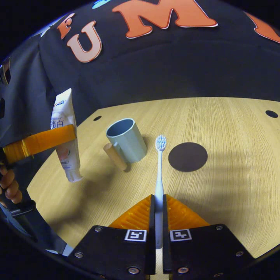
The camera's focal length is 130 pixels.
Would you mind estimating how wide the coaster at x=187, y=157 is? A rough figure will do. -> 9 centimetres
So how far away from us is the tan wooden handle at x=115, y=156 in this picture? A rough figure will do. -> 23 centimetres
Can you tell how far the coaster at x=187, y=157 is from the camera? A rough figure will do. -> 27 centimetres
